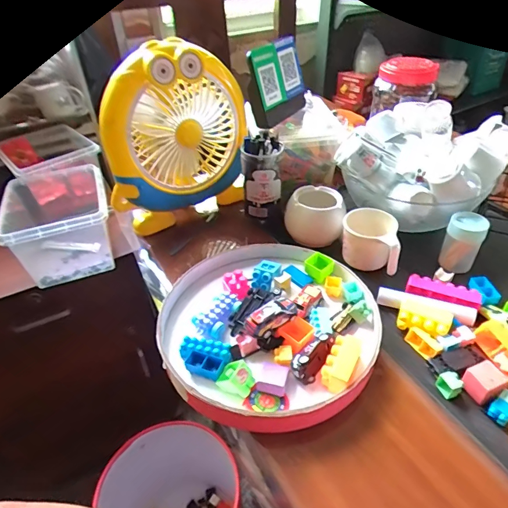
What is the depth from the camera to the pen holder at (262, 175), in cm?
61.8
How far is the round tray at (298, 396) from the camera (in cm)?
46.2
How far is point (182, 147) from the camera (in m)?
0.568
